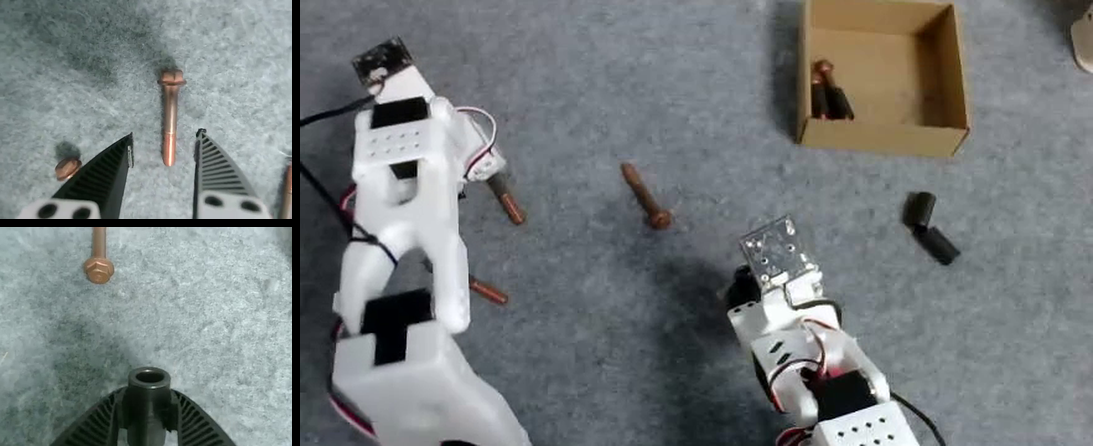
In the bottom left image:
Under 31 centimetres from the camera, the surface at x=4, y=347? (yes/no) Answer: yes
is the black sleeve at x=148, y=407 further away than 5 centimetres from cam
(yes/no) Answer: yes
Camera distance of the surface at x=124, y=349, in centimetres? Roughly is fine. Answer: 17 centimetres.
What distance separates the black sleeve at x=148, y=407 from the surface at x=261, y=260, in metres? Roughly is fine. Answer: roughly 0.17 metres
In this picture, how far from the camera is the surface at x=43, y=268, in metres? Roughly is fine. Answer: Estimated at 0.19 metres.
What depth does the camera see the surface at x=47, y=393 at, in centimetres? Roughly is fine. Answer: Somewhere near 15 centimetres.
